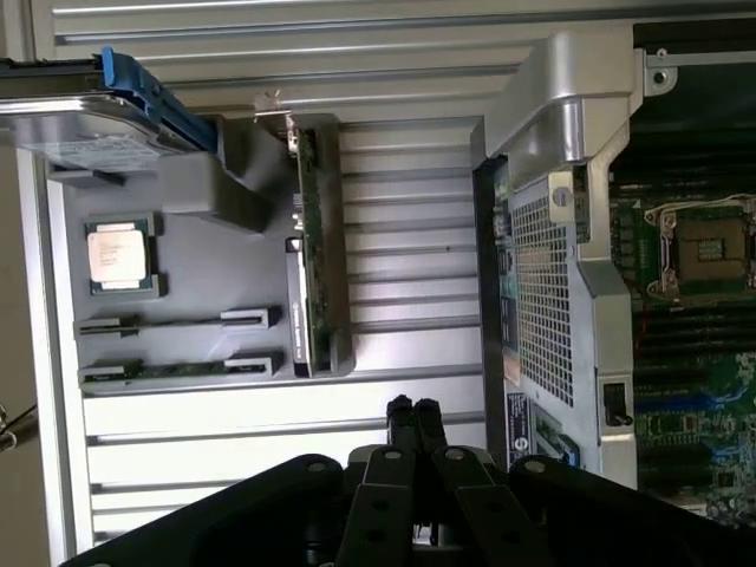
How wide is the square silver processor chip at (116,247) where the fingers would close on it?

Approx. 4.3cm

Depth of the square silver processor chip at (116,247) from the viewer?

Approx. 34.4cm

